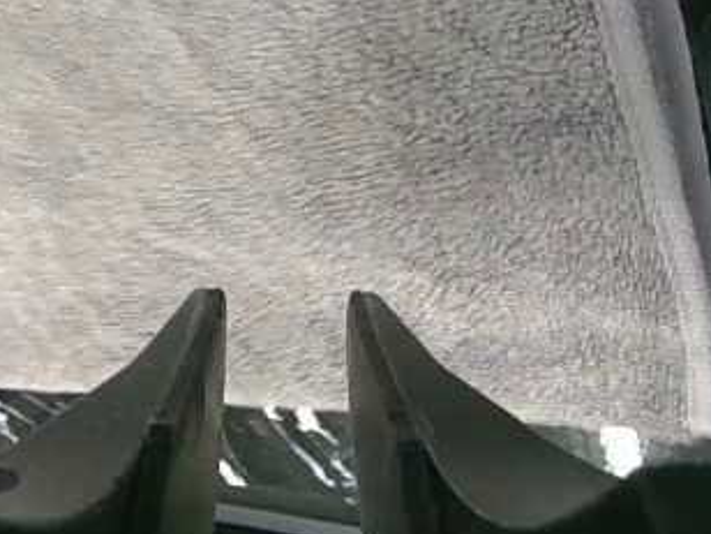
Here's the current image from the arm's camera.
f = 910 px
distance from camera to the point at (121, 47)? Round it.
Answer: 21 centimeters.
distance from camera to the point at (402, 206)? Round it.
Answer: 20 centimeters.
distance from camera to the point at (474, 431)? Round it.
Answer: 9 centimeters.
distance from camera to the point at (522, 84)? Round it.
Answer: 17 centimeters.
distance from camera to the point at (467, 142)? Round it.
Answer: 18 centimeters.
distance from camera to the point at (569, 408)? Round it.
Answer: 21 centimeters.
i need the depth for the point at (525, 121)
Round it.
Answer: It's 17 centimeters away.
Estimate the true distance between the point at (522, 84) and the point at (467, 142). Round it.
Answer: 2 centimeters
